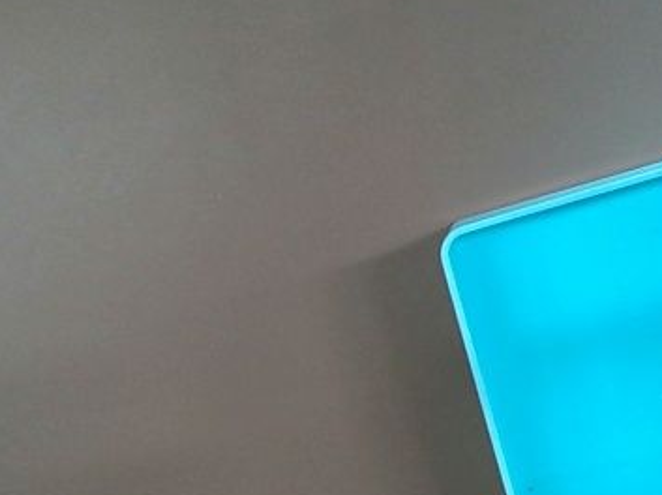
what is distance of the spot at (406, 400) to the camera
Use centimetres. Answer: Around 49.8 centimetres.
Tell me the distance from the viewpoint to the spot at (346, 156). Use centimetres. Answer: Around 48.0 centimetres.
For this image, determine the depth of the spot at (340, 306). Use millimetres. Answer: Around 493 millimetres.
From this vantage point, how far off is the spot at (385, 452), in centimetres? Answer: Around 50.4 centimetres.
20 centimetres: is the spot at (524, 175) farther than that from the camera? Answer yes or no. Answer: Yes.
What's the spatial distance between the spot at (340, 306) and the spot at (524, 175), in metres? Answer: Around 0.148 metres.
